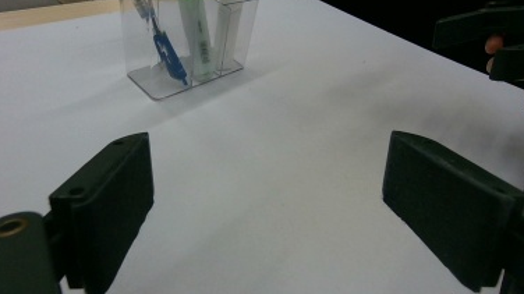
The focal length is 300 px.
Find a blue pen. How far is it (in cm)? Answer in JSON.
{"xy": [167, 55], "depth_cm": 27.2}
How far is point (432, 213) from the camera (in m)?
0.078
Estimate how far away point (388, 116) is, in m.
0.351
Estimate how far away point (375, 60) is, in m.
0.456
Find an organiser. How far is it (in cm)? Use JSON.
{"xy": [187, 28], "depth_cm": 26.7}
